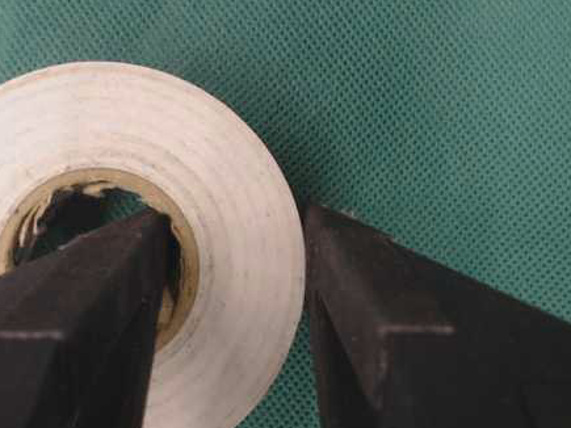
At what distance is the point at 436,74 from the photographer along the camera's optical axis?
173 millimetres

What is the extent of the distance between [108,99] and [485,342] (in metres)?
0.079

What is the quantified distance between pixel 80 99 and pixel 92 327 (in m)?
0.053

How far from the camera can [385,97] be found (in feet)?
0.564

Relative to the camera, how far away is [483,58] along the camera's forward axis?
0.174m

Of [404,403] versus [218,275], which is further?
[218,275]

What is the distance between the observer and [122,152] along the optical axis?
0.141m

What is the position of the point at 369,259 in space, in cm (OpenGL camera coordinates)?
(1.1, -0.6, -11.7)

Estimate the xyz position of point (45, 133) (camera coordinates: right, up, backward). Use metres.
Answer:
(-0.040, 0.013, -0.139)

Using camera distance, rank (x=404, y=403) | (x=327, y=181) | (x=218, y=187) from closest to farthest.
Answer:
(x=404, y=403) < (x=218, y=187) < (x=327, y=181)

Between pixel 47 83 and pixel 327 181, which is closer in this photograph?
pixel 47 83

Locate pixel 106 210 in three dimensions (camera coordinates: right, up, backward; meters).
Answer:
(-0.033, 0.001, -0.157)

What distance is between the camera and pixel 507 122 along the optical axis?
6.87 inches

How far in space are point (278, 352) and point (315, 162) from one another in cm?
4.3

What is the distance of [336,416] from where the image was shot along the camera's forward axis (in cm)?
12.7

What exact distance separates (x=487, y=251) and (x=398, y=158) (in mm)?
26

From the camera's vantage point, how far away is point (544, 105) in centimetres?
17.6

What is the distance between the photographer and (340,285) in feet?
0.382

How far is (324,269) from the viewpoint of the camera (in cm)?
12.8

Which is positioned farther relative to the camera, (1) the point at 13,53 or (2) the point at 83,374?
(1) the point at 13,53

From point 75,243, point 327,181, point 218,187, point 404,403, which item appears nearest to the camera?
point 404,403

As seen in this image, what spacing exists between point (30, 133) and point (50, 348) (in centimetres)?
5.9

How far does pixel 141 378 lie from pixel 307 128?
64mm
